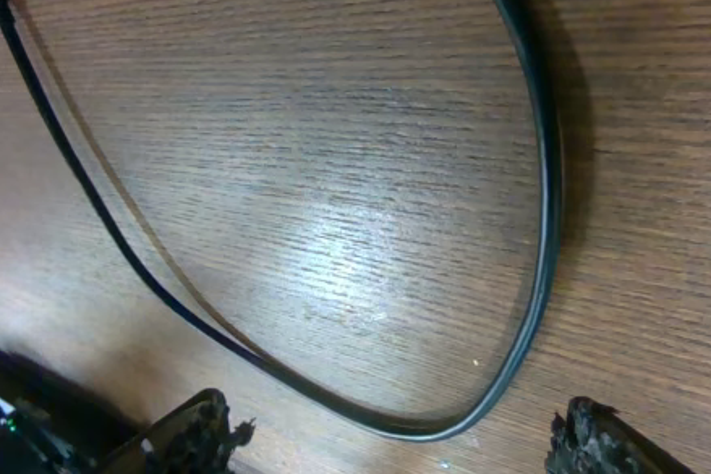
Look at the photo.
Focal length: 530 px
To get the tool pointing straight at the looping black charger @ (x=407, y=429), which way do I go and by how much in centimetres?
right by 0.2 cm and down by 6.6 cm
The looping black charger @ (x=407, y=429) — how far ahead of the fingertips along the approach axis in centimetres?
6.2 cm
